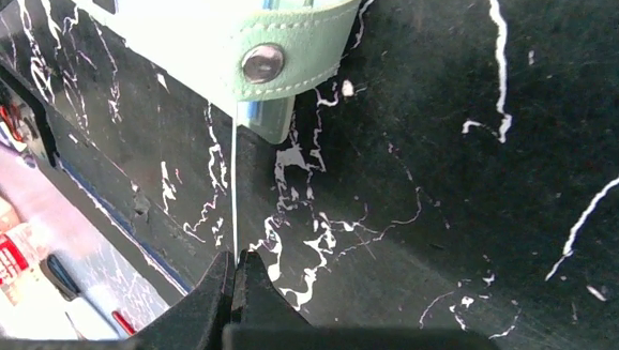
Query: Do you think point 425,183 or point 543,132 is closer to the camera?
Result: point 543,132
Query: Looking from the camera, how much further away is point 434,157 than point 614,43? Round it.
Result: about 0.04 m
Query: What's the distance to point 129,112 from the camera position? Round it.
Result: about 0.23 m
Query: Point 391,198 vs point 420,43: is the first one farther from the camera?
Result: yes
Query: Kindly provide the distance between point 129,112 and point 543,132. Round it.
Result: about 0.19 m
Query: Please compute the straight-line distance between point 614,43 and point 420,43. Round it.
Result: about 0.04 m
